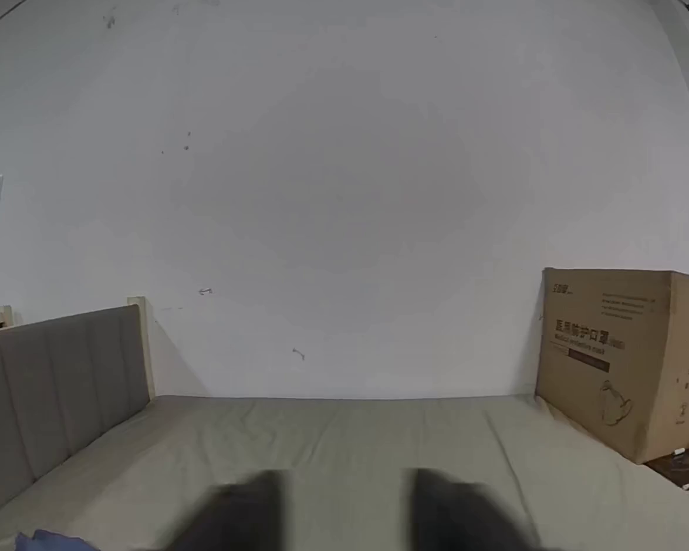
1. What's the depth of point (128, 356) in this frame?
~967 mm
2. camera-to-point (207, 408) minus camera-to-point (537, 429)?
~188 mm
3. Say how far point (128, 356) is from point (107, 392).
~175 mm
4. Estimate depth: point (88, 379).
~737 mm
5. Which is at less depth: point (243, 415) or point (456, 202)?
point (243, 415)
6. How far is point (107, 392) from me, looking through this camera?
~810 mm
